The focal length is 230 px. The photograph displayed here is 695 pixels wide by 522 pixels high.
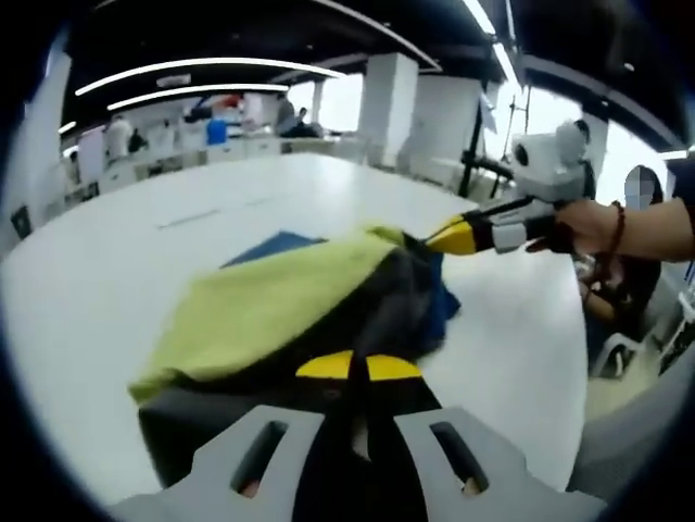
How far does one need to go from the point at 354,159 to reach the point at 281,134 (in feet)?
3.077

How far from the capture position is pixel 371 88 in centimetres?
361.0

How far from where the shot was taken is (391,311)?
13.9cm

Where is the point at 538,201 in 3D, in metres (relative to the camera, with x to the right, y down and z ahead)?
(0.177, -0.053, 0.168)

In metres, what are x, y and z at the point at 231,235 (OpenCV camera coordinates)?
(-0.171, -0.029, 0.285)

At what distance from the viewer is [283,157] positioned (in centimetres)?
94.1

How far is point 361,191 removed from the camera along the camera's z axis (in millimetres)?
524

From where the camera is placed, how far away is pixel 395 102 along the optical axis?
3.510m

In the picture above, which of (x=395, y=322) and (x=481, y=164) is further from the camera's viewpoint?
(x=481, y=164)

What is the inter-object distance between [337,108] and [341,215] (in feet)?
17.580

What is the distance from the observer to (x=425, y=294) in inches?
6.77

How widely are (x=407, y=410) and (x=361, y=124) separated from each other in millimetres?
4869

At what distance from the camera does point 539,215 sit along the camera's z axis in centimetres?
16.1

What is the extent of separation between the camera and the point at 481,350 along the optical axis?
162mm

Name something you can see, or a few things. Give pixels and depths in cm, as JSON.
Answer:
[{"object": "yellow-and-dark garment", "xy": [293, 299], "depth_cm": 12.8}]

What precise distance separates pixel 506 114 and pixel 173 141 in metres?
4.835

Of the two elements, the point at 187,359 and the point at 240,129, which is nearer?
the point at 187,359

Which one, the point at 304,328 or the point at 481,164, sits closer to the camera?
the point at 304,328
